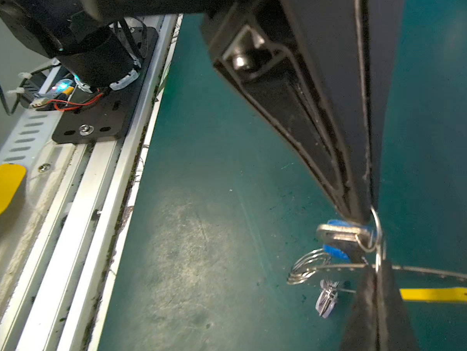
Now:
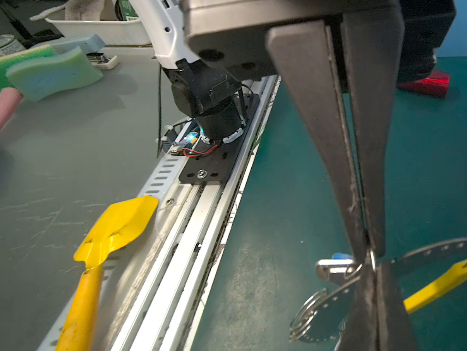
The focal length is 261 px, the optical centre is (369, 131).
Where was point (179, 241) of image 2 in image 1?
[68, 211]
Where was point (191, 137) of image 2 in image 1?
[62, 86]
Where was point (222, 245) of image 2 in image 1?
[129, 208]
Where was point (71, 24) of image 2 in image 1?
out of view
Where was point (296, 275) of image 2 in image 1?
[228, 225]
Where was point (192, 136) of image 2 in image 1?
[64, 84]
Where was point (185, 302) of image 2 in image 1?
[89, 276]
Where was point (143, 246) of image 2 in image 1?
[14, 224]
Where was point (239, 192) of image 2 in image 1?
[145, 146]
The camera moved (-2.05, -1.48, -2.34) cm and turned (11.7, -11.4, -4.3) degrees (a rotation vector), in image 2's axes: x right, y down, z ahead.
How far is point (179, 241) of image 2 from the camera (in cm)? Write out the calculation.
Match in image 1: (68, 211)
Lens distortion: small, but non-square pixels can throw off triangulation
Estimated depth ≈ 34.6 cm
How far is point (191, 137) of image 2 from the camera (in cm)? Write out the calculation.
Match in image 1: (62, 86)
Lens distortion: small
Without the rotation = (62, 86) rotated by (-11.7, 11.4, 4.3) degrees = (169, 126)
Shift in x = 169 − 191 = -22 px
Pixels from centre = 169 − 369 = -200 px
Depth = (focal length × move right − pixels from centre × move ahead) ÷ shift = (261 × (-2.05) − (-200) × (-2.34)) ÷ (-22) = (-535.05 − 468) ÷ (-22) = -1003.05 ÷ (-22) = 45.6 cm
